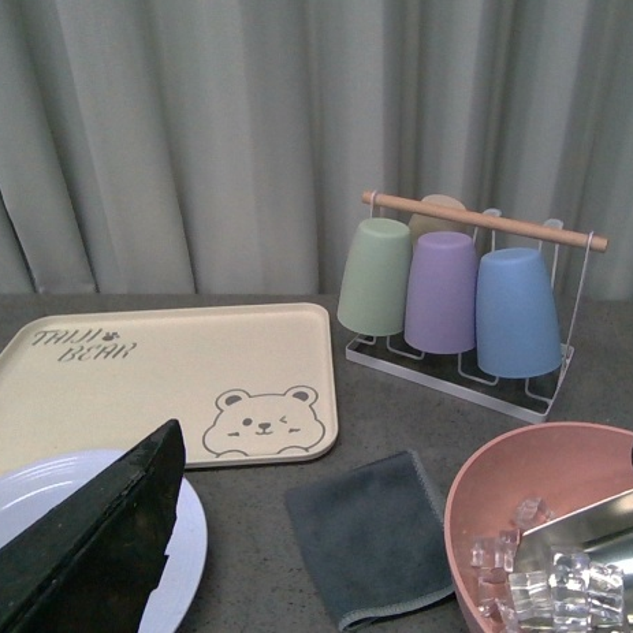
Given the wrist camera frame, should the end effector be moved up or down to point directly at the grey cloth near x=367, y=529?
down
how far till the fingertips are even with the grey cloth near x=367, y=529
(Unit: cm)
20.6 centimetres
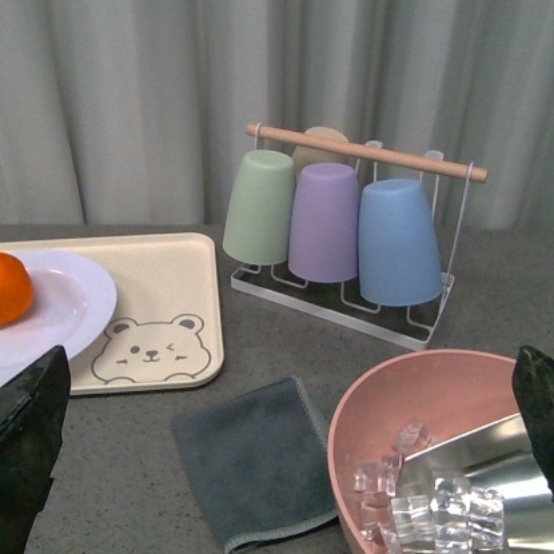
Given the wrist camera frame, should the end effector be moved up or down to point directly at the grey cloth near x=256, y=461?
down
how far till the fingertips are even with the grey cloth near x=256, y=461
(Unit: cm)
19.9 centimetres
